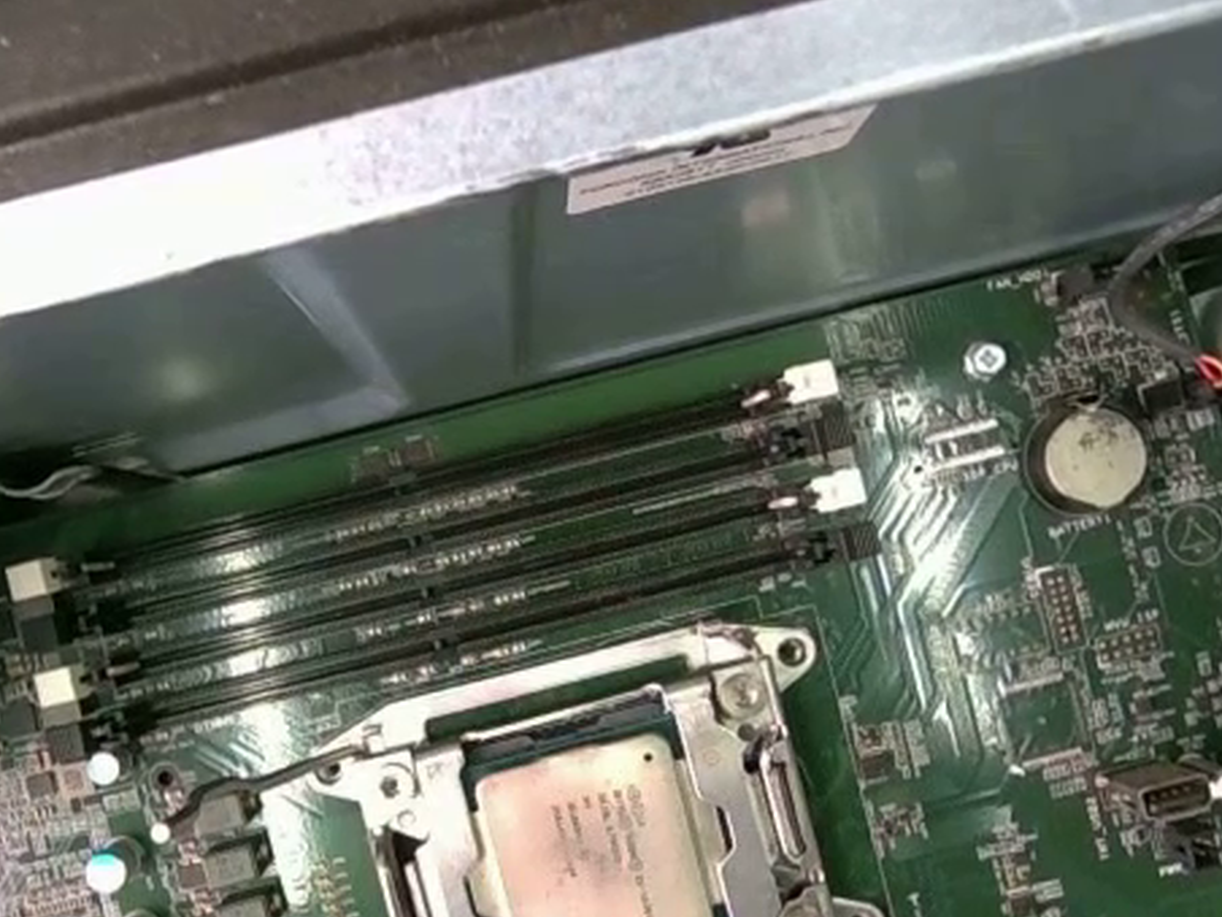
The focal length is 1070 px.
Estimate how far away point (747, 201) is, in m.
0.12
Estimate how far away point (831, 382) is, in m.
0.20
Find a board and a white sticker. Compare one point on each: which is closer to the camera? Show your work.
Board: pixel (1020, 645), depth ≈ 21.2 cm
White sticker: pixel (769, 155), depth ≈ 10.9 cm
Comparison: 10.9 < 21.2
Closer: white sticker
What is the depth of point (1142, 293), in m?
0.21
